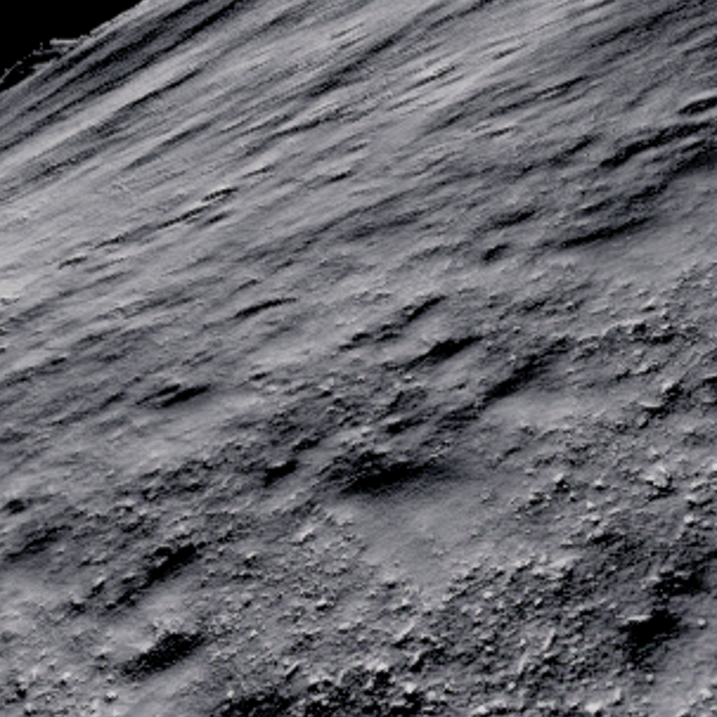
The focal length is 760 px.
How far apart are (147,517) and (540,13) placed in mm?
16037

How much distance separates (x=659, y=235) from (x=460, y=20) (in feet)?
51.8

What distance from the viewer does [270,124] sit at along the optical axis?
22038 mm

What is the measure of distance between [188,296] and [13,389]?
129 inches

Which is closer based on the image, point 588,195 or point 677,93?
point 588,195

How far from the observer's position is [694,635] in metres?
4.92

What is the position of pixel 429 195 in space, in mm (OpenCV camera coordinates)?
(1171, -2720, 12284)

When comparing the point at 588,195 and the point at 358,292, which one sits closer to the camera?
the point at 588,195

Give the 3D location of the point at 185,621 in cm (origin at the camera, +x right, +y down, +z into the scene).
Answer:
(-153, 231, 695)

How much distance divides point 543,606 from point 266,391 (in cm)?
485

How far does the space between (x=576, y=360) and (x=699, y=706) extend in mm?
3521

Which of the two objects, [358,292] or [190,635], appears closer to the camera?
[190,635]

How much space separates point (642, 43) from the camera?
13.6 meters

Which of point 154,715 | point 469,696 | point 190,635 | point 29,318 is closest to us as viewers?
point 469,696

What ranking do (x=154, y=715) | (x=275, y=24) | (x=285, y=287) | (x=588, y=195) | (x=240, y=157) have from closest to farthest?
1. (x=154, y=715)
2. (x=588, y=195)
3. (x=285, y=287)
4. (x=240, y=157)
5. (x=275, y=24)

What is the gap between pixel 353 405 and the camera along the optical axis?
8.46 meters

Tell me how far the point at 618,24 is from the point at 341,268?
28.2 feet

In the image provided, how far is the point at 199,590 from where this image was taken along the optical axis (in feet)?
23.6

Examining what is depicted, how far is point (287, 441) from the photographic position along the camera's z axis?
27.7ft

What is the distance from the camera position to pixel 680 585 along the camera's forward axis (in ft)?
17.1

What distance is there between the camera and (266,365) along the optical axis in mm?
10021

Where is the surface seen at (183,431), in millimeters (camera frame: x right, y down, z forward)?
(-2166, 876, 9530)

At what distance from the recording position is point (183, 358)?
11254 millimetres
